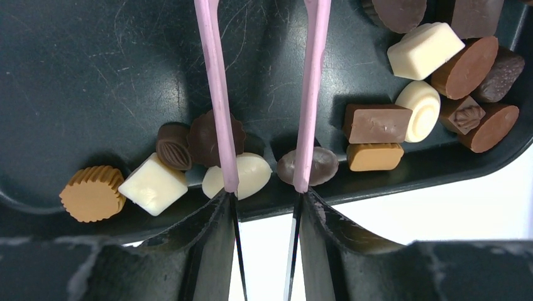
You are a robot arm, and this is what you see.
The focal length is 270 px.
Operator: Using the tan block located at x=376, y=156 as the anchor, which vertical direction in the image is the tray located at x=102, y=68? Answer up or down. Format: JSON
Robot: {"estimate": "up"}
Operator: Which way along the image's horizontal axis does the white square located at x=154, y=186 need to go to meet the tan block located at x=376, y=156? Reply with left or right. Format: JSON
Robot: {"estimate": "right"}
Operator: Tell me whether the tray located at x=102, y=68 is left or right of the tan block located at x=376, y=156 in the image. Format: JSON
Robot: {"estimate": "left"}
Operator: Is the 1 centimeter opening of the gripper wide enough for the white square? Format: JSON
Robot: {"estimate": false}
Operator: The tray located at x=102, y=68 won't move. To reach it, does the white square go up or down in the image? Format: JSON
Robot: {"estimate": "up"}
